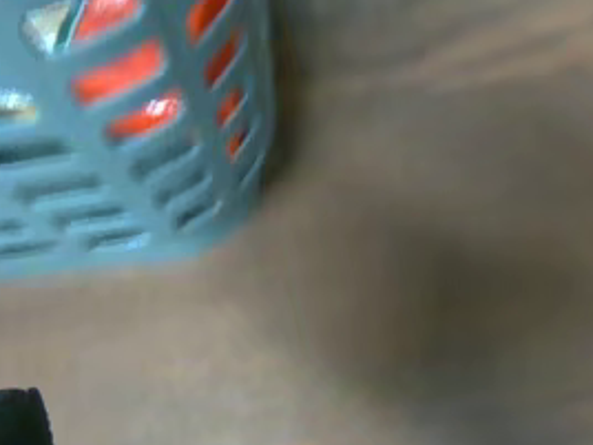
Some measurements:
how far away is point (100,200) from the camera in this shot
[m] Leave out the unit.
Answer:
0.227
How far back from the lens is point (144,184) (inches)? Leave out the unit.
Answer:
8.8
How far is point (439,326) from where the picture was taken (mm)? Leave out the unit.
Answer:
282
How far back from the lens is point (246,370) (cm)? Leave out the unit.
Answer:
28.8
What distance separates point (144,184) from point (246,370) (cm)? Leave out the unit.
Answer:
9.7
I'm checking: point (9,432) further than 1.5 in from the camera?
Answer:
yes
